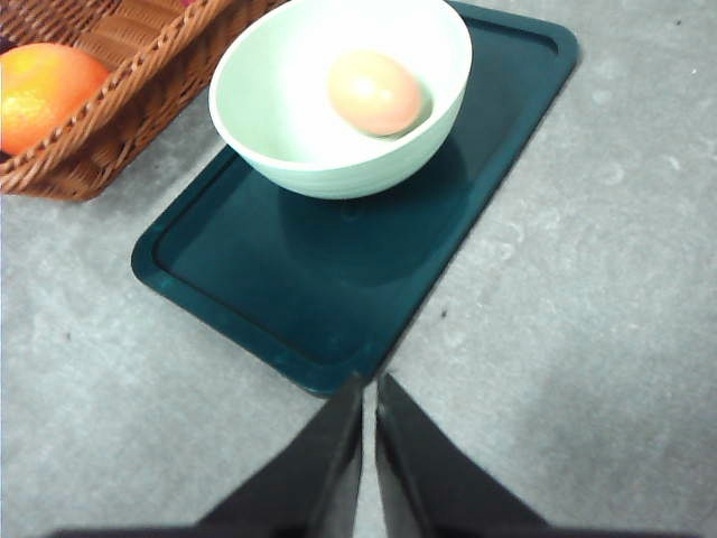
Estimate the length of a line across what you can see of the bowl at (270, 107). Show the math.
Physical span ≈ 12.3 cm
Edges: (210, 99), (462, 99)
Apparent span = 462 - 210 = 252 px
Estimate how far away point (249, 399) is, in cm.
24.2
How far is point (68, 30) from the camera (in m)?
0.414
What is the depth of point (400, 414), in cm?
10.0
